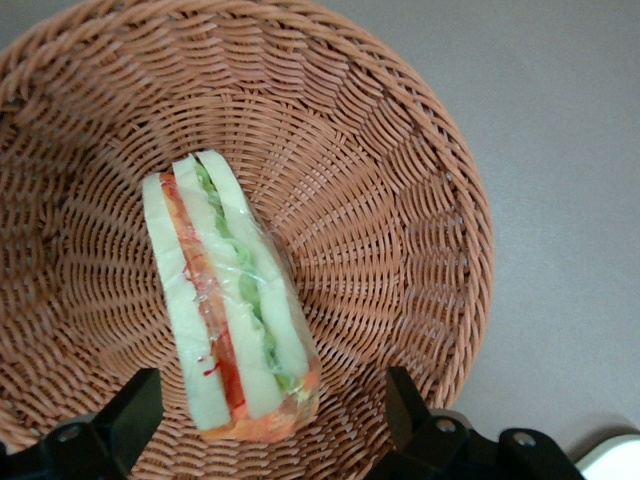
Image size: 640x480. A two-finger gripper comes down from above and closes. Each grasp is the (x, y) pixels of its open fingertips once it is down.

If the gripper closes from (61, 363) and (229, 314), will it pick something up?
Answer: No

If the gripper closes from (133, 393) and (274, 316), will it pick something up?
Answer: No

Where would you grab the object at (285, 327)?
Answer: [[158, 333], [330, 289]]

